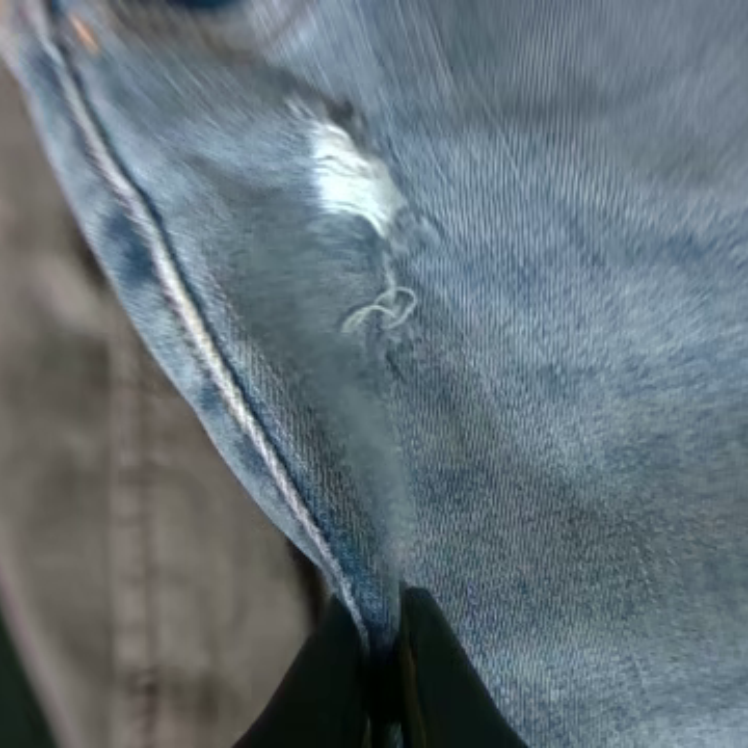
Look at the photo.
Do I correct left or right to get aligned with the denim at column 576, row 266?
Right.
How far ahead of your fingertips is the pale grey garment at column 138, row 559, counting only the way the gripper faces?
Approximately 2.1 cm.
How far forward must the end effector still travel before its fingertips draw level with the denim at column 576, row 266?
Approximately 5.1 cm.
What's the horizontal offset of the pale grey garment at column 138, row 559 from the tool tip in this view?
4.2 cm to the left.
